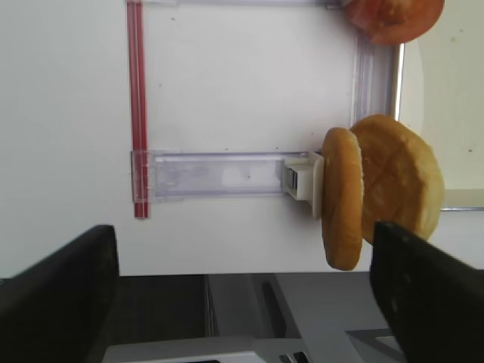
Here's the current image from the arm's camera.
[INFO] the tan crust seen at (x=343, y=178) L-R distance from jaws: 5.4cm to the right
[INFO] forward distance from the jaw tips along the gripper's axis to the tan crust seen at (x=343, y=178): 8.1cm
